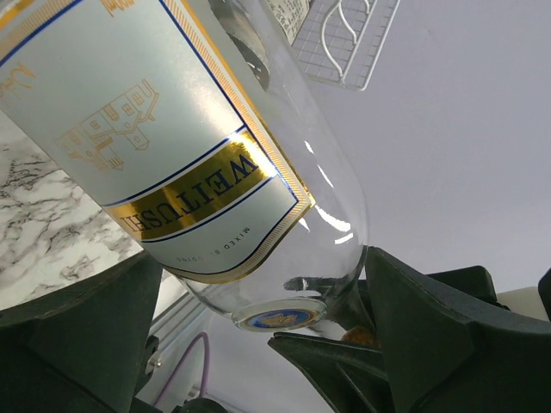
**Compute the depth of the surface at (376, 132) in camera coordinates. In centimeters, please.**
49 cm

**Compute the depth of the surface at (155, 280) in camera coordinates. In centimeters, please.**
14 cm

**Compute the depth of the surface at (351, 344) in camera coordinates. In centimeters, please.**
18 cm

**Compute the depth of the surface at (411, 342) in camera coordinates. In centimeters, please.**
10 cm

